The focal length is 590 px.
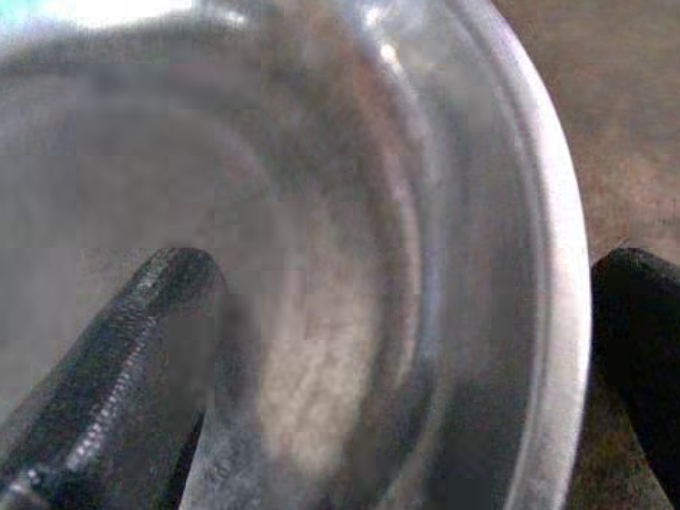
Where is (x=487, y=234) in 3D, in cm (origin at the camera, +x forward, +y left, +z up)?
(9.2, -2.3, 0.3)

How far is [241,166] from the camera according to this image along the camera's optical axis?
12.8 centimetres

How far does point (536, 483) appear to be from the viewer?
0.07m

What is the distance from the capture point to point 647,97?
124 mm

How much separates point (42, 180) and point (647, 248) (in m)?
0.13

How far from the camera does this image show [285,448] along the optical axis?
0.10 meters

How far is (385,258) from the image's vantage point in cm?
11.0

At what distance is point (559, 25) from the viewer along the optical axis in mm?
139

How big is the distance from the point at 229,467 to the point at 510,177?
0.216 ft

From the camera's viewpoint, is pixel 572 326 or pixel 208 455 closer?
pixel 572 326

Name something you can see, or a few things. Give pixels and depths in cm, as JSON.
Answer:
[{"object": "plate", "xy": [323, 169], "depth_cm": 12.2}]

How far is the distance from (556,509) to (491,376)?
0.02 metres

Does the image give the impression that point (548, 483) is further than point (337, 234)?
No

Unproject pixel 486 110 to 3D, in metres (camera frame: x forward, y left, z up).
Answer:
(0.094, -0.024, 0.024)

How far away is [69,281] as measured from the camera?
0.11 m

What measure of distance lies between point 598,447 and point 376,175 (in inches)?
2.42

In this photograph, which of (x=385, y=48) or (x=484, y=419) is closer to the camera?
(x=484, y=419)

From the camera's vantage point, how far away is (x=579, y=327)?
75 millimetres
